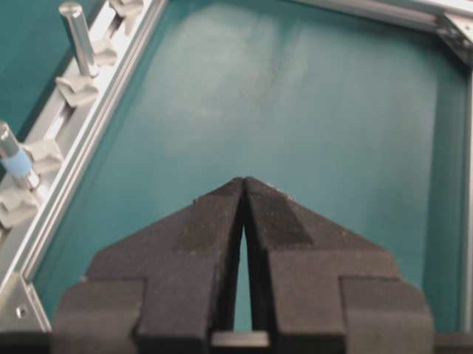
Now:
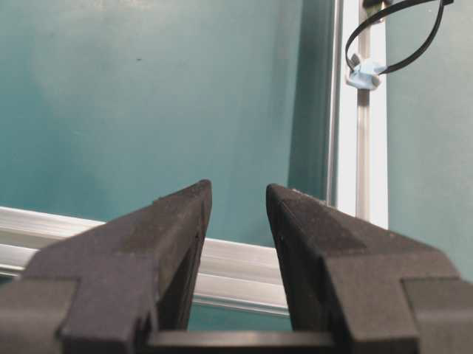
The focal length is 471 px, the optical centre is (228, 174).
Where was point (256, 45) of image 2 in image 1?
[384, 182]
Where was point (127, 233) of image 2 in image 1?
on the gripper
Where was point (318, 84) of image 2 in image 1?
[452, 233]
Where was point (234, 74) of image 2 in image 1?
[360, 216]
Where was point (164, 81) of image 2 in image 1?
hidden
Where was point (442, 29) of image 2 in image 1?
out of view
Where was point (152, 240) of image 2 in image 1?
on the gripper
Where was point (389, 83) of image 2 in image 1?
out of view
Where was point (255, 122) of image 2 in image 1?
hidden
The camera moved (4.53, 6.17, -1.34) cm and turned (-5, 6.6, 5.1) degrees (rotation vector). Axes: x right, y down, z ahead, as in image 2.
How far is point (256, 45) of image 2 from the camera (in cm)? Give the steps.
In image 1: (384, 182)
Lens distortion: small
Without the rotation = (384, 182) rotated by (5, -6.6, -5.1) degrees = (325, 130)
Shift in y = 130 - 45 = 85 px
Pixels from centre = 130 - 174 = -44 px
Depth = (focal length * move down - pixels from centre * move ahead) / shift = (471 * 6.17 - (-44) * (-1.34)) / 85 = (2906.07 - 58.96) / 85 = 2847.11 / 85 = 33.5 cm
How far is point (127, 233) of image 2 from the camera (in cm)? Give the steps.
In image 1: it moves with the camera, so can't triangulate
Estimated depth ≈ 9.0 cm
